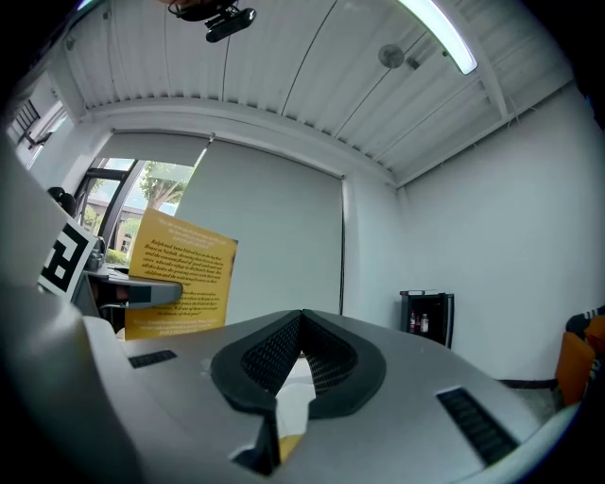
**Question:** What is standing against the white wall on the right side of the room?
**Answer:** A small black fridge-like cabinet

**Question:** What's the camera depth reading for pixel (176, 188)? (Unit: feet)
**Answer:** ~3.8 feet

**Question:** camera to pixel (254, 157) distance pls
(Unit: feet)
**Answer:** ~4.8 feet

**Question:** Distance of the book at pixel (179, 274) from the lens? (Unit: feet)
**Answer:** ~0.5 feet

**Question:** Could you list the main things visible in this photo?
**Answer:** Gripper fingers, a yellow printed cover, a black-and-white marker, a window, a roller blind, a black cabinet, a ceiling light, an orange item

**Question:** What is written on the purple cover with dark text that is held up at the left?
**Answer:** The cover with dark text at the left is yellow rather than purple, and its wording is too unclear to read reliably.

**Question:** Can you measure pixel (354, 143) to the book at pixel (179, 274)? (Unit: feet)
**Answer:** ~7.4 feet

